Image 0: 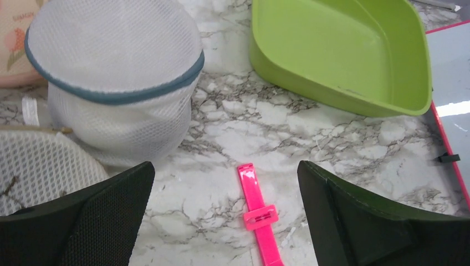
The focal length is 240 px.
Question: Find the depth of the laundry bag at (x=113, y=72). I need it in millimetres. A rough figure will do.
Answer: around 223 mm

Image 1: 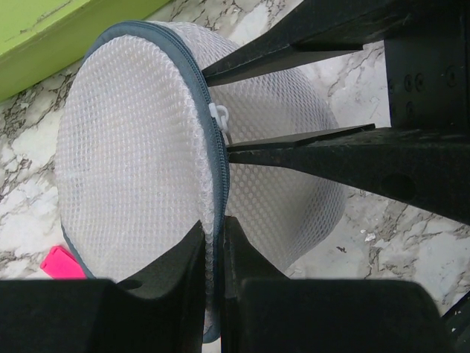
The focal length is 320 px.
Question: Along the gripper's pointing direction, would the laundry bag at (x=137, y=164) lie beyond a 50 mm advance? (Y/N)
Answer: N

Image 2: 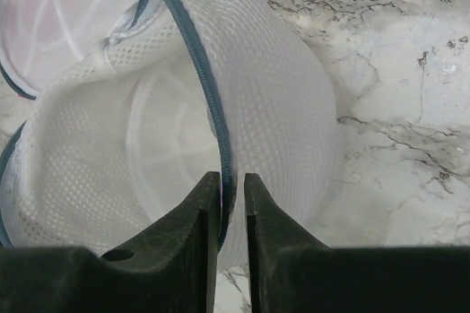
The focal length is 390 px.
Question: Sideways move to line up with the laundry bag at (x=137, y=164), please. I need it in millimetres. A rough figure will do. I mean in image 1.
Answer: 40 mm to the left

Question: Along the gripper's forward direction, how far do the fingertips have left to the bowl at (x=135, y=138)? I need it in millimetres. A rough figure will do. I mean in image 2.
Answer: around 86 mm

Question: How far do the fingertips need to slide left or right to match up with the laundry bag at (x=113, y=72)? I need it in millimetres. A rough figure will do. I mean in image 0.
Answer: 107 mm to the left

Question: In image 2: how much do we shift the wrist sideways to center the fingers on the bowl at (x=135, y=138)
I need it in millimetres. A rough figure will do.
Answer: 70 mm to the left

